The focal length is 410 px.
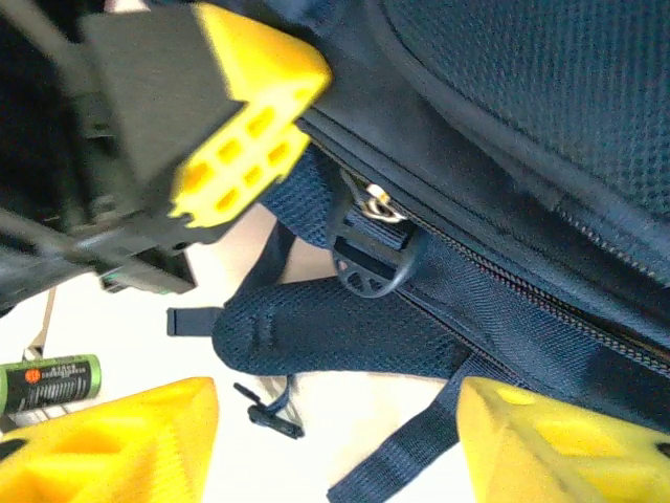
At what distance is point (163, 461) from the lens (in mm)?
68

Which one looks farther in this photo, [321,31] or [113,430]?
[321,31]

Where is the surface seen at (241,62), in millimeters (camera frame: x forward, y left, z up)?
(112, 25, 52)

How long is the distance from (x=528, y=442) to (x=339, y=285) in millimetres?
193

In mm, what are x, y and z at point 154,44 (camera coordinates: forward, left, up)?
(114, 50, 58)

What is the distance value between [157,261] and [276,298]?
0.14m

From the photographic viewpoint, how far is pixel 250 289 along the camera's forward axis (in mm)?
293

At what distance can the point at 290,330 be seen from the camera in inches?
10.52

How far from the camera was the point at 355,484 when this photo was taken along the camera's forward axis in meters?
0.24

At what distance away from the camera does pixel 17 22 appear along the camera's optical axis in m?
0.12

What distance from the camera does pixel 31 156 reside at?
0.342 feet

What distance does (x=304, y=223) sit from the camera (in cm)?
20.7

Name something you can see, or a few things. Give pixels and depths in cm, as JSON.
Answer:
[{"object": "shoulder strap", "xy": [345, 326], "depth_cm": 24.7}]

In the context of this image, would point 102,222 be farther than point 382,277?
No

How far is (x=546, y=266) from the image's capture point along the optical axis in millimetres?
111

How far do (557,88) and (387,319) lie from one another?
6.09 inches

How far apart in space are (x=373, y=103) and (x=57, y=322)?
54.8cm

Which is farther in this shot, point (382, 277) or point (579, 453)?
point (382, 277)
